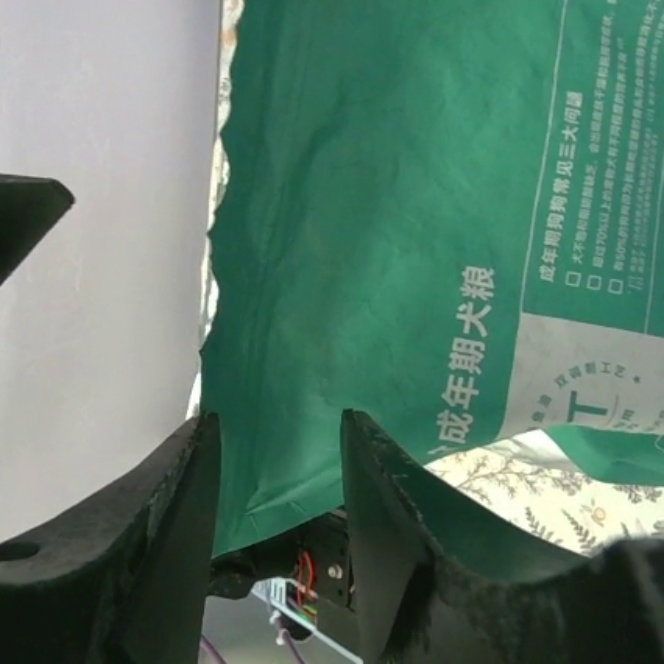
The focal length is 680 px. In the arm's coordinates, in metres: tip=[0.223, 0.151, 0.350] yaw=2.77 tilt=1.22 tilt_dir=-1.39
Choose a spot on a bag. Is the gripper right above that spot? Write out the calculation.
Bag: pixel (577, 226)
Going straight down, the gripper lands at: (284, 419)
Gap right in the image: about 0.040 m
Gap up in the image: about 0.041 m
Image right, in the arm's axes = (cos(yaw), sin(yaw)) = (cos(2.77), sin(2.77)) = (-0.932, 0.363)
Image up, in the arm's axes = (-sin(yaw), cos(yaw)) = (-0.363, -0.932)
Move = gap right * image right + gap up * image up = 0.040 * (-0.932, 0.363) + 0.041 * (-0.363, -0.932) = (-0.052, -0.024) m
New position = tip + move = (0.223, 0.151) + (-0.052, -0.024) = (0.171, 0.127) m
Length of the move = sqrt((-0.052)^2 + (-0.024)^2) = 0.057 m
Lined up (within 0.02 m)? 0.057 >= 0.02, so no
